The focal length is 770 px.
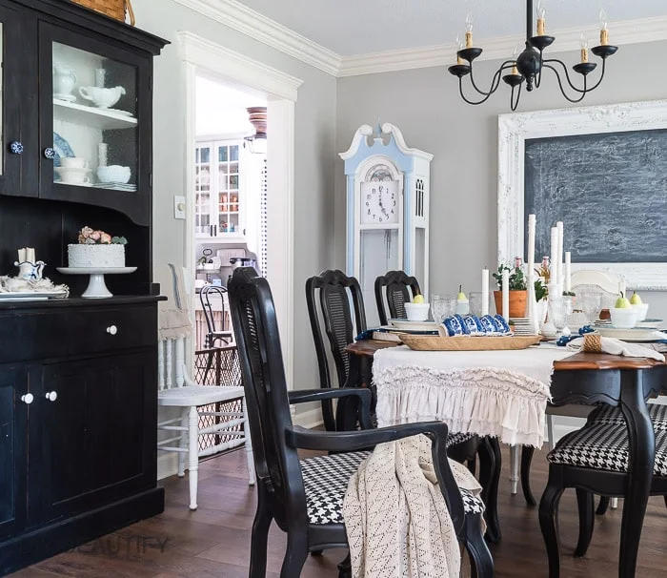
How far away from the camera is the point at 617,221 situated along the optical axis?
15.2 ft

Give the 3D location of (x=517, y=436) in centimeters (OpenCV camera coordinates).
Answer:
(52, 41, 216)

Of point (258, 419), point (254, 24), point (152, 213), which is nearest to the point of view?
point (258, 419)

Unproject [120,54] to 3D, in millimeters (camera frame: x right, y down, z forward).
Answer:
(-881, -968, 3193)

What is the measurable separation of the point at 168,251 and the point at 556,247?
1.96m

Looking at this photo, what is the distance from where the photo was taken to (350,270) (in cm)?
505

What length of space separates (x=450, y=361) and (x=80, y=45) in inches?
75.1

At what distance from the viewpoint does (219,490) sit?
3615mm

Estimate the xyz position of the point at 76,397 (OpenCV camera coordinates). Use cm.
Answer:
(-95, 40, 285)

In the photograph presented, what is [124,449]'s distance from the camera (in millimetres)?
3076

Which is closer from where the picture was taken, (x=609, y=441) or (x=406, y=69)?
(x=609, y=441)

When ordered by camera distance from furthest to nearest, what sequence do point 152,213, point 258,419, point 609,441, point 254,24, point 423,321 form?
1. point 254,24
2. point 152,213
3. point 423,321
4. point 609,441
5. point 258,419

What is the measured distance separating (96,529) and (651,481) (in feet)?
6.48

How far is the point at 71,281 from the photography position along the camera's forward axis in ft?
10.9

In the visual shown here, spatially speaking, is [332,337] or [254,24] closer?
[332,337]

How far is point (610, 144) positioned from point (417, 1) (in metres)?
1.45

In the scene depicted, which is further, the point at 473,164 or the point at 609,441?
the point at 473,164

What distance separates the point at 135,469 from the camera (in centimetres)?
314

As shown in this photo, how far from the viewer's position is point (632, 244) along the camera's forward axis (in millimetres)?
4590

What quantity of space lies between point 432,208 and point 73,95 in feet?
9.03

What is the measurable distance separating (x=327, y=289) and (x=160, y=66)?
1.50 m

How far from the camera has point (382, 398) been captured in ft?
7.72

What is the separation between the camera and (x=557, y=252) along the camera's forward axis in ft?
9.73
